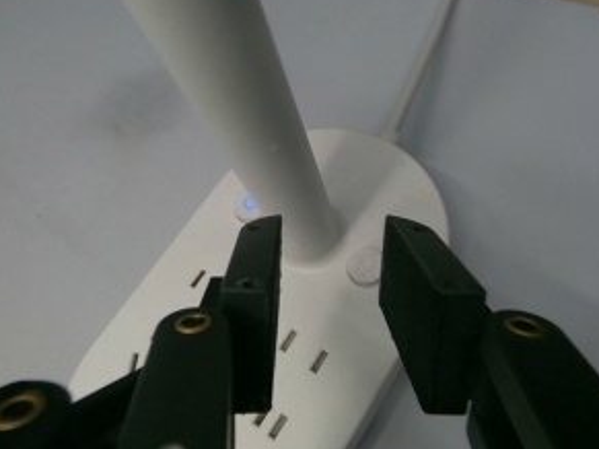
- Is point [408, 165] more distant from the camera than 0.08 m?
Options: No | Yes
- Yes
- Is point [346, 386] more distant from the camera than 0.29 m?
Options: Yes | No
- No
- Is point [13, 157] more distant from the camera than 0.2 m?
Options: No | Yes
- Yes
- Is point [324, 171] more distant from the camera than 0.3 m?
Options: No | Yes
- No
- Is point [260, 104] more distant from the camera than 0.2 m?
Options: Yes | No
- No
